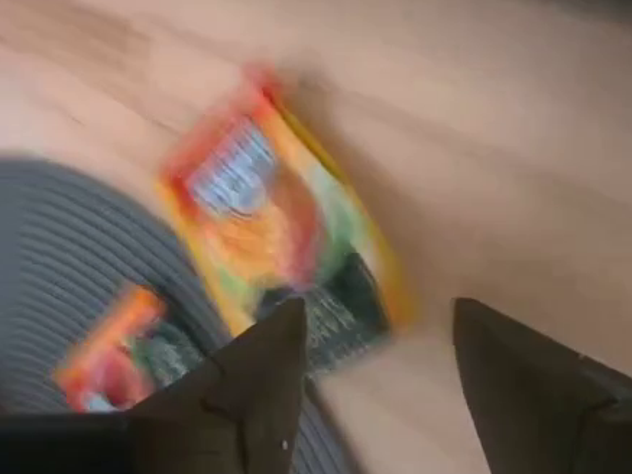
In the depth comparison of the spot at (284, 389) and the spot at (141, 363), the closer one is the spot at (284, 389).
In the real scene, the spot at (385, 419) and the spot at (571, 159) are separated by 0.082 meters, point to point.
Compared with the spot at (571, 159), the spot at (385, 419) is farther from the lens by 0.033 meters.
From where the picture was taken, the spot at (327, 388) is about 0.135 meters away.
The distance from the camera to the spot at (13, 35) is 0.182 meters.
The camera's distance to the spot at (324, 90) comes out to 0.121 meters.
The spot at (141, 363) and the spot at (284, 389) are 0.107 meters apart.
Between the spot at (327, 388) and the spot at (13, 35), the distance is 0.175 meters.
